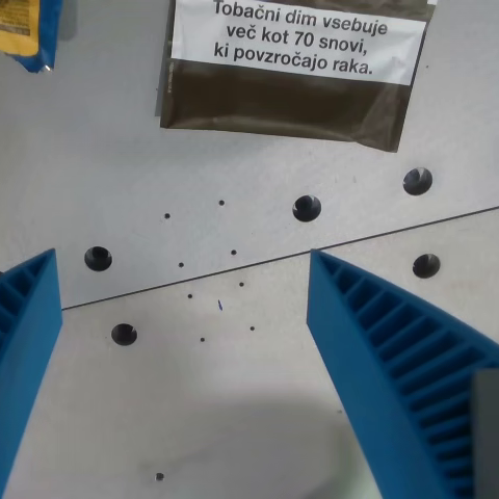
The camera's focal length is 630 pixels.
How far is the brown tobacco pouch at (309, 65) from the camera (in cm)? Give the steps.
Actual size ≈ 14.4 cm
Edges: (165, 50), (414, 76)
Apparent size = √((414 - 165)² + (76 - 50)²) = 250 px
Depth = focal length × actual size / apparent size = 630 × 14.4 / 250 = 36.3 cm
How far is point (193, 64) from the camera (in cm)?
35.9
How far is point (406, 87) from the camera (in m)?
0.37
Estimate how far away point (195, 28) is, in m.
0.35
